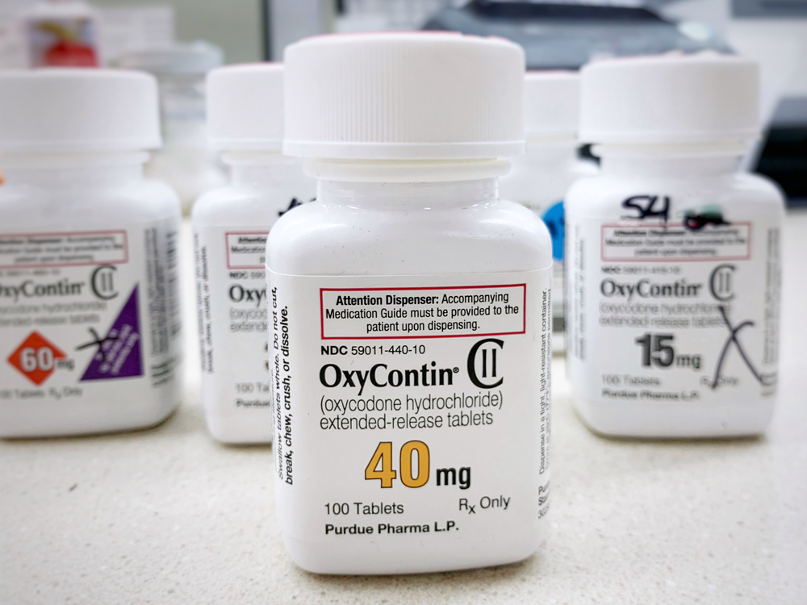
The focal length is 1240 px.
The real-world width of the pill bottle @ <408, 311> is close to 4.0 cm.
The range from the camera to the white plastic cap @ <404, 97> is 17.3 cm.
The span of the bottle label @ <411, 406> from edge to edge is 4.0 cm.
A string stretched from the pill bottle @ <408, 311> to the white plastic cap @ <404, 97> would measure 3.0 cm.
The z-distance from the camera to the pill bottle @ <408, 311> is 17.6 cm.
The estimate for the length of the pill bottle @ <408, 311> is 7.8 cm.
